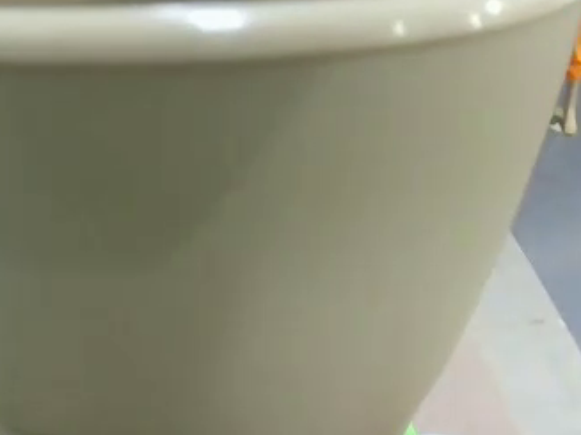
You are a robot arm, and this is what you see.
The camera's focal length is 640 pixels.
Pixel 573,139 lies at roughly two hundred eighty centimetres from the camera.
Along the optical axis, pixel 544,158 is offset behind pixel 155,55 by two hundred fifty-six centimetres.
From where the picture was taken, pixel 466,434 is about fifty-one centimetres away.
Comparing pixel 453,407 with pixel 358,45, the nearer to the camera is pixel 358,45.
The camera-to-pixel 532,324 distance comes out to one hundred eighty-six centimetres.
